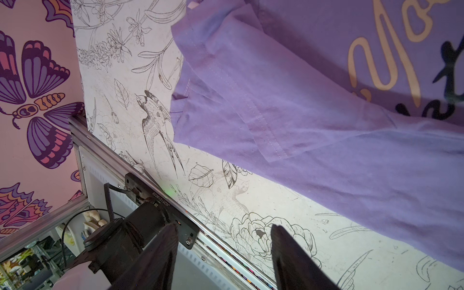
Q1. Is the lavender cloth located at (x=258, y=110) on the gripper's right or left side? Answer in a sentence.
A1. The lavender cloth located at (x=258, y=110) is positioned to the gripper's right.

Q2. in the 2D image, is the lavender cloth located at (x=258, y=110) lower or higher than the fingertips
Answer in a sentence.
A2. The lavender cloth located at (x=258, y=110) is higher in the 2D image.

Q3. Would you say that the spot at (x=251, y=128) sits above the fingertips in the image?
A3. Yes.

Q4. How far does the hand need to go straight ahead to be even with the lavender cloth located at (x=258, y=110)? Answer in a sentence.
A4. The forward offset of the lavender cloth located at (x=258, y=110) from the gripper's fingertips along the approach axis is 11.5 cm.

